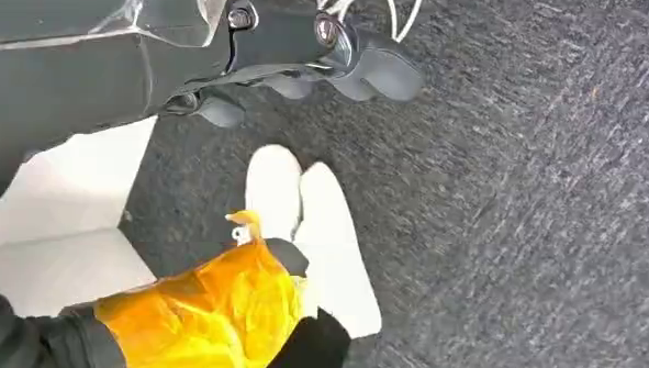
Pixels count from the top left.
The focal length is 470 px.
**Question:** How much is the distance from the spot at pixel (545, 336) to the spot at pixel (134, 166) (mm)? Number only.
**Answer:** 880

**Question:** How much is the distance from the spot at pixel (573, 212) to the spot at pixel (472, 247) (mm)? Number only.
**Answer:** 132

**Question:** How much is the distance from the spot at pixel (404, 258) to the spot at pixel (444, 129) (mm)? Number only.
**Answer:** 197

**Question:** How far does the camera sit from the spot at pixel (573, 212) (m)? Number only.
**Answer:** 0.581

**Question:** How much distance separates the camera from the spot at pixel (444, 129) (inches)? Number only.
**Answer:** 26.6

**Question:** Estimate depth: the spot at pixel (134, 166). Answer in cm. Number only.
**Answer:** 105.6

